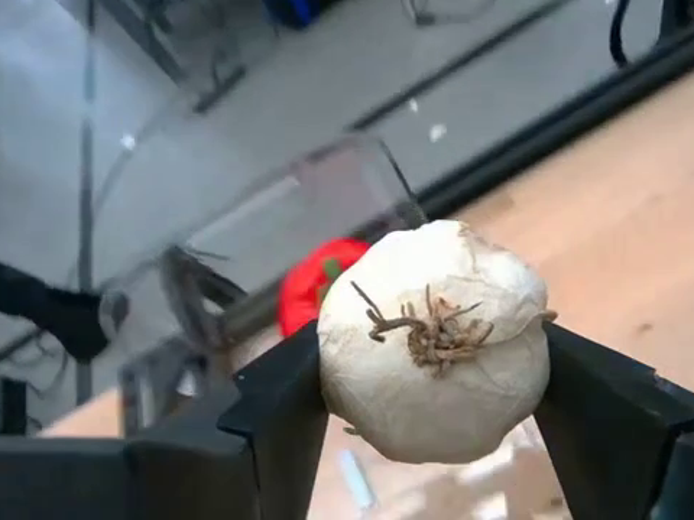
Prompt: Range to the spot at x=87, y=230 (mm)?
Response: It's 2120 mm away.

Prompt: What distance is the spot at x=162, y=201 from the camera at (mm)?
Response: It's 1987 mm away.

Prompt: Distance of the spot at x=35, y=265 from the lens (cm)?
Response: Estimated at 217.8 cm.

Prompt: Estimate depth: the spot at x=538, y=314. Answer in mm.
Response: Its depth is about 86 mm.

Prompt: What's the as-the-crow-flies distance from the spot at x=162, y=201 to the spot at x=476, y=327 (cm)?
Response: Just about 207.3 cm.

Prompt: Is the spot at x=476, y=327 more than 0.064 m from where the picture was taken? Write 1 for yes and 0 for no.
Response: 1

